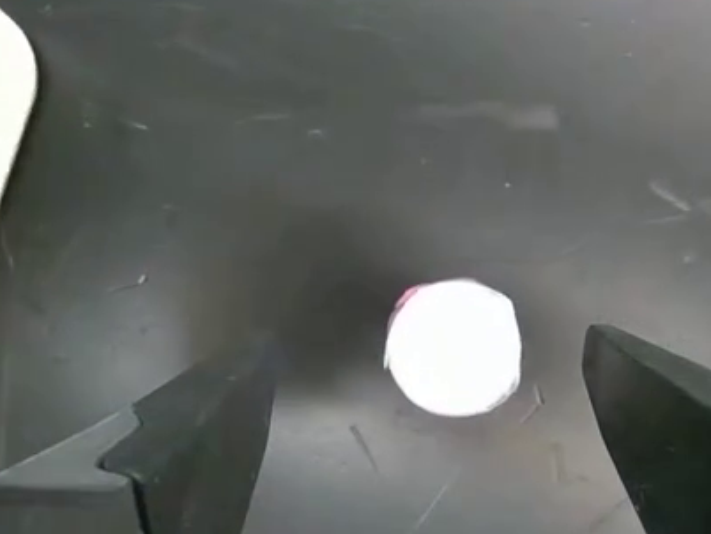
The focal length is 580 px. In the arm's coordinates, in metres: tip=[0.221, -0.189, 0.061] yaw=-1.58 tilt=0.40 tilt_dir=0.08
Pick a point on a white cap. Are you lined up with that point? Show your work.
White cap: pixel (451, 350)
Going straight down, the gripper lands at: (443, 358)
Error right in the picture ~ 0.002 m
Error up in the picture ~ 0.002 m
Picture right, in the arm's axes = (cos(yaw), sin(yaw)) = (cos(-1.58), sin(-1.58)) = (-0.009, -1.000)
Picture up, in the arm's axes = (-sin(yaw), cos(yaw)) = (1.000, -0.009)
Move = error right * picture right + error up * picture up = 0.002 * (-0.009, -1.000) + 0.002 * (1.000, -0.009) = (0.002, -0.002) m
Target = tip + move = (0.221, -0.189) + (0.002, -0.002) = (0.223, -0.191) m
Length of the move = sqrt(0.002**2 + (-0.002)**2) = 0.003 m
Lined up (within 0.02 m)? 0.003 < 0.02, so yes
